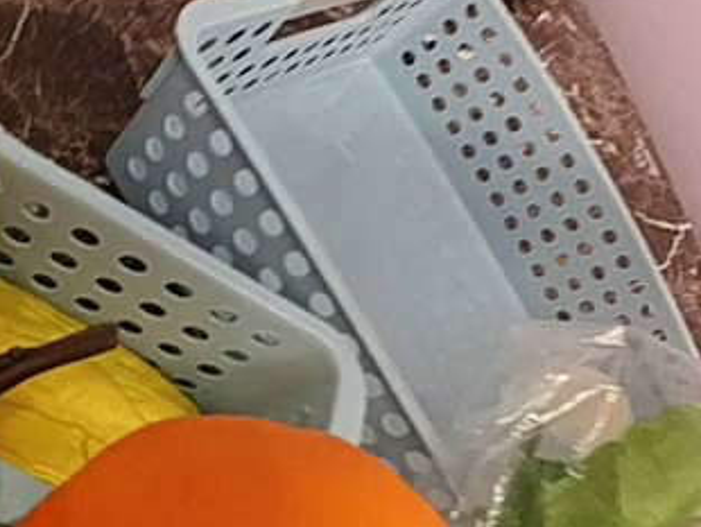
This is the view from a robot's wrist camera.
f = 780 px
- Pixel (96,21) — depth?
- ~12.3 in
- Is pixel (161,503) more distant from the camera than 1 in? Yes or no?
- yes
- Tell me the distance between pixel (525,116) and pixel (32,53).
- ~9.4 in
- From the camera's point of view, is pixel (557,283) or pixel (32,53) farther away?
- pixel (557,283)
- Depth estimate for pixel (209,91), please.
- ~8.8 in
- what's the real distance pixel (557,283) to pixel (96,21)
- ~10.6 in
